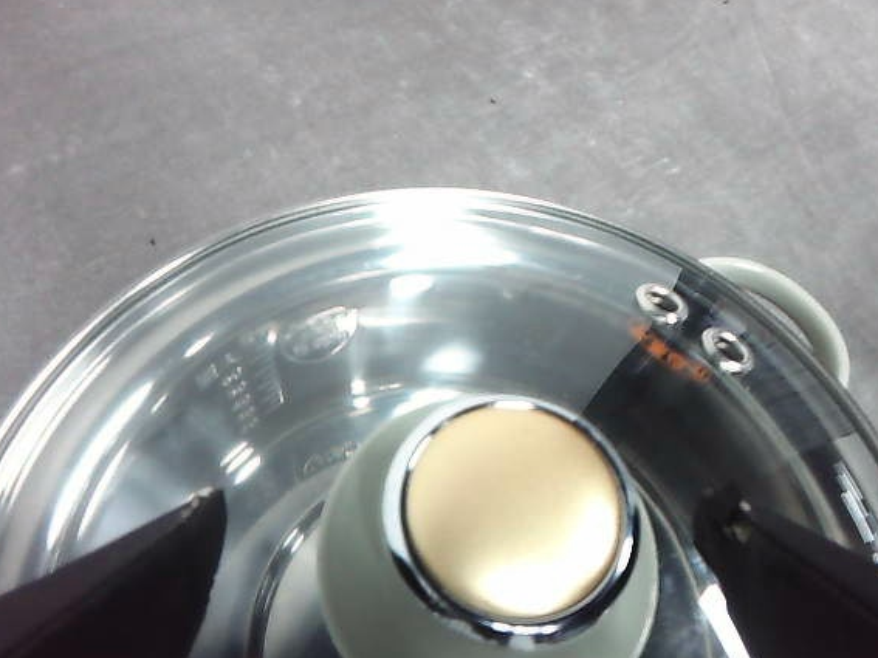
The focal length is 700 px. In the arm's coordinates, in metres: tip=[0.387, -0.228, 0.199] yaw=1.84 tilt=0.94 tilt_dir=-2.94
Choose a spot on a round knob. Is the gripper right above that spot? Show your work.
Round knob: pixel (494, 575)
Where the gripper would land: (464, 509)
Error right in the picture ≈ 0.005 m
Error up in the picture ≈ -0.013 m
Picture right, in the arm's axes = (cos(yaw), sin(yaw)) = (cos(1.84), sin(1.84)) = (-0.266, 0.964)
Picture up, in the arm's axes = (-sin(yaw), cos(yaw)) = (-0.964, -0.266)
Move = error right × picture right + error up × picture up = 0.005 × (-0.266, 0.964) + (-0.013) × (-0.964, -0.266) = (0.011, 0.008) m
New position = tip + move = (0.387, -0.228) + (0.011, 0.008) = (0.398, -0.220) m
Length of the move = √(0.011² + 0.008²) = 0.014 m
Lined up (within 0.02 m)? 0.014 < 0.02, so yes
